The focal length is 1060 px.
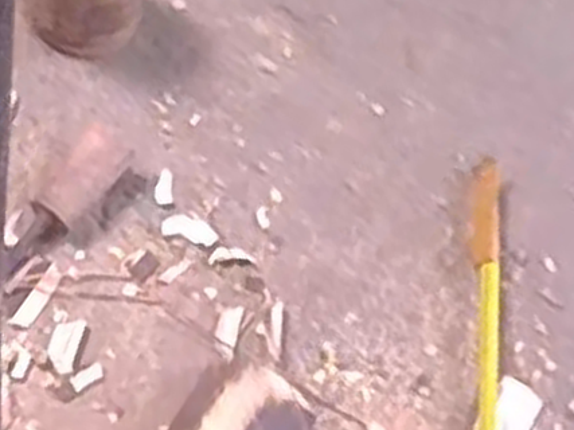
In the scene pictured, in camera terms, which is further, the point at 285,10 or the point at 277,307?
the point at 285,10

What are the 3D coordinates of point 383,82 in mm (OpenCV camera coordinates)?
(77, -110, 897)

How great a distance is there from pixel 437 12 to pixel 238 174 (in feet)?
0.770

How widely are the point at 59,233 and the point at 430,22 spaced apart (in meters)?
0.375

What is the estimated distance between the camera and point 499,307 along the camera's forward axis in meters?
0.832

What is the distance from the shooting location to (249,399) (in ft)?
2.272

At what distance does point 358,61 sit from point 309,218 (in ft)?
0.501

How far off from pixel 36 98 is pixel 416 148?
306 mm

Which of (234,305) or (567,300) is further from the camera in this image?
(567,300)

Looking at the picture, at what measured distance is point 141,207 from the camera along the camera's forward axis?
78.8 centimetres

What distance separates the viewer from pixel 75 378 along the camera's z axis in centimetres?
72.3

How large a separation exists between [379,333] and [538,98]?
25.7cm

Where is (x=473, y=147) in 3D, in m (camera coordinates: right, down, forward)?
(0.146, -0.056, 0.892)

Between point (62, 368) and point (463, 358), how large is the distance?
0.295m

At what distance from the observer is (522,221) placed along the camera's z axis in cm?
87.9

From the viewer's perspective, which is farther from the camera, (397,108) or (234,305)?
(397,108)

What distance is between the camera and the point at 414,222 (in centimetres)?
85.4

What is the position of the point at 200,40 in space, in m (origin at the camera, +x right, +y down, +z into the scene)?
(-0.071, -0.144, 0.872)

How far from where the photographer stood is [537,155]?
904 mm

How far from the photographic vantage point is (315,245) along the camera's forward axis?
0.822 m

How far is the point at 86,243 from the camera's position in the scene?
76.8 cm
